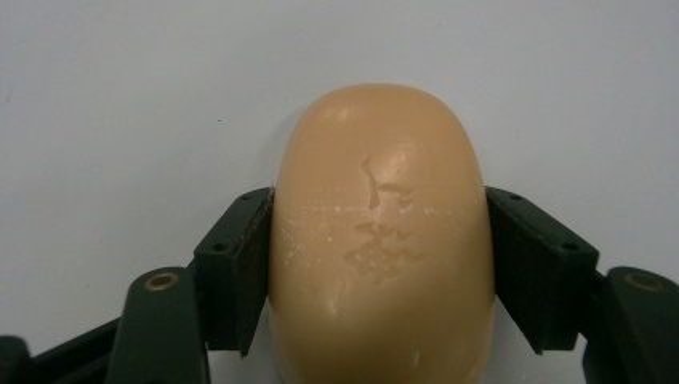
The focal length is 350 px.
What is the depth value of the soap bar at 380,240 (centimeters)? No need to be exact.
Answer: 7 cm
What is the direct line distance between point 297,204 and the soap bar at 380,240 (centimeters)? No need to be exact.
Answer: 2 cm
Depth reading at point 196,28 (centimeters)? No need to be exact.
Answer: 14 cm
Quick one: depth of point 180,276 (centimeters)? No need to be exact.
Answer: 7 cm
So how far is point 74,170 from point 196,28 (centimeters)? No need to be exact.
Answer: 7 cm
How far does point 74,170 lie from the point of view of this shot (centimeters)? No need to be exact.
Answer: 12 cm
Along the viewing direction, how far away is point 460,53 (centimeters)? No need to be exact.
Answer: 13 cm
